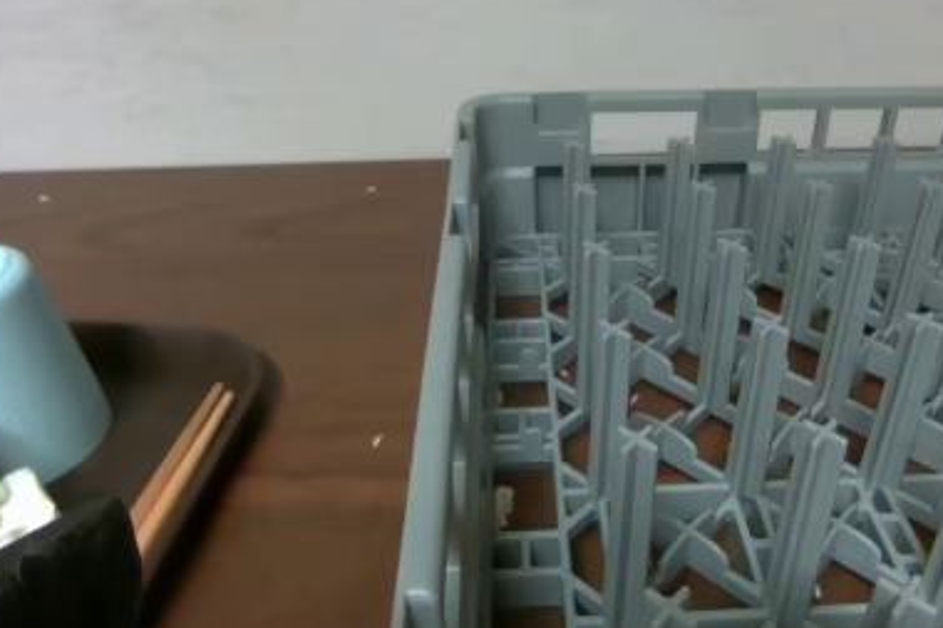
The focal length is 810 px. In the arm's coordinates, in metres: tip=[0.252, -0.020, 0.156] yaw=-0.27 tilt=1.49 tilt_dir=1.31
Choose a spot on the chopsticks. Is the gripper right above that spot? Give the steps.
Chopsticks: pixel (187, 460)
Spot straight below the gripper: below the picture
Error right in the picture ≈ -0.150 m
Error up in the picture ≈ 0.174 m
Picture right, in the arm's axes = (cos(yaw), sin(yaw)) = (cos(-0.27), sin(-0.27)) = (0.964, -0.267)
Picture up, in the arm's axes = (-sin(yaw), cos(yaw)) = (0.267, 0.964)
Move = error right × picture right + error up × picture up = -0.150 × (0.964, -0.267) + 0.174 × (0.267, 0.964) = (-0.098, 0.208) m
New position = tip + move = (0.252, -0.020) + (-0.098, 0.208) = (0.154, 0.188) m
Distance to move = √((-0.098)² + 0.208²) = 0.230 m
Lined up (within 0.02 m)? 0.230 ≥ 0.02, so no
